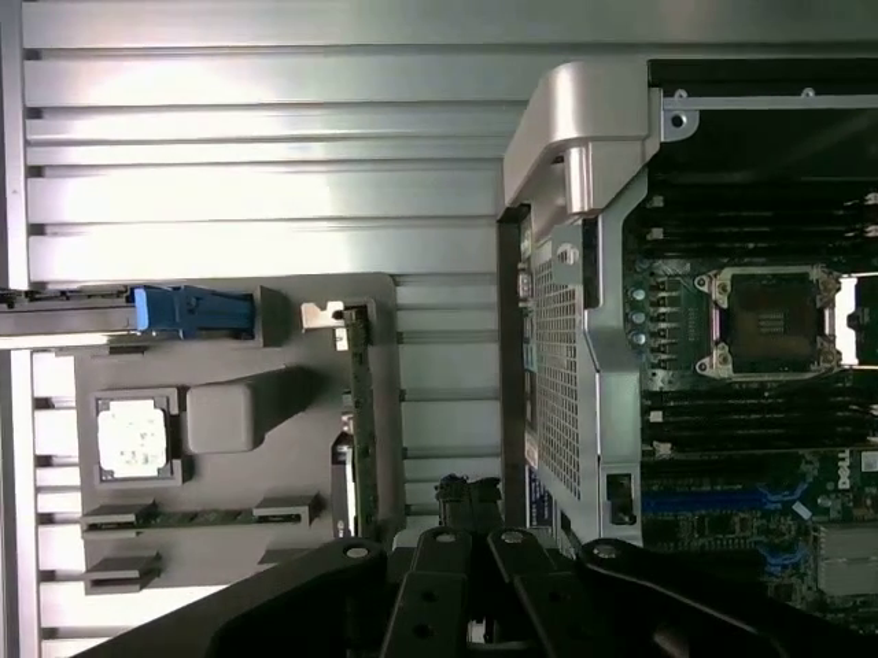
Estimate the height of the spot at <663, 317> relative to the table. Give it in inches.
0.7 inches.
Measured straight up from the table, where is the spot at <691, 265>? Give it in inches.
0.6 inches.
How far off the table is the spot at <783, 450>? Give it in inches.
0.7 inches.
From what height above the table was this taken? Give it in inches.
14.8 inches.
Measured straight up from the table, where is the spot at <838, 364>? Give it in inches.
0.8 inches.
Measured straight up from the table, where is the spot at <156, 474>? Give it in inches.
0.7 inches.
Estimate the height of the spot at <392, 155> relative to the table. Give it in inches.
0.0 inches.
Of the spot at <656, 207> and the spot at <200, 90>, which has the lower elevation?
The spot at <200, 90>.
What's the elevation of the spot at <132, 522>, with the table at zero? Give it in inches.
1.1 inches.
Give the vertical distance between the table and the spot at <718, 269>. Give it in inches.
0.6 inches.
